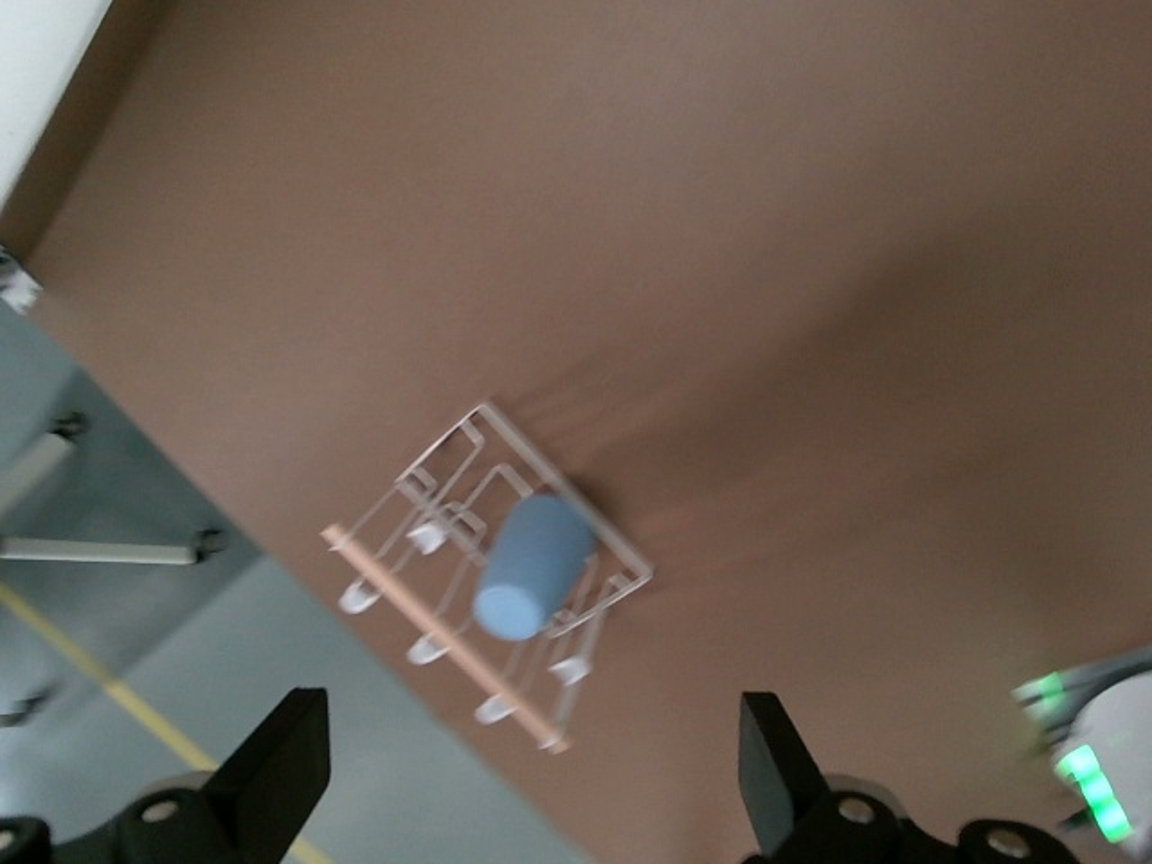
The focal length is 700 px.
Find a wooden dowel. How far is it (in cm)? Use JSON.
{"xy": [447, 634], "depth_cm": 51.8}
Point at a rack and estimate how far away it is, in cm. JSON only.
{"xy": [454, 465], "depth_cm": 65.5}
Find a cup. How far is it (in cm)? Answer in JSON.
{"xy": [535, 567], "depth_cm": 54.3}
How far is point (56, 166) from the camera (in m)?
0.596
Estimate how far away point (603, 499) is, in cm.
63.2
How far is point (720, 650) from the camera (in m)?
0.681
